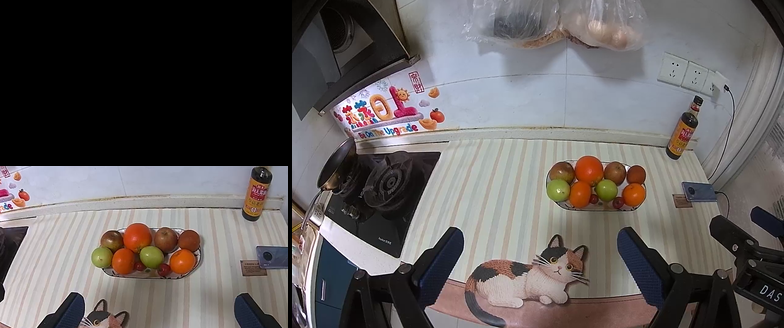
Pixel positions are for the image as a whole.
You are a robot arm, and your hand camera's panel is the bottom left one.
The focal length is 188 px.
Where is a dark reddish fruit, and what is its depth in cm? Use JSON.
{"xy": [189, 240], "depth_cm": 45.0}
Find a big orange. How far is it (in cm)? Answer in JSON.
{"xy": [137, 237], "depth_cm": 46.0}
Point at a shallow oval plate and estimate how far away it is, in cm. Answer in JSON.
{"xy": [191, 269], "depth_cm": 43.0}
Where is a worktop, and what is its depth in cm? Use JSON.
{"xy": [190, 323], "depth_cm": 38.9}
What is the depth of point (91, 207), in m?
0.638
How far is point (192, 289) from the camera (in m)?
0.440
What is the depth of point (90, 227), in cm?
60.0
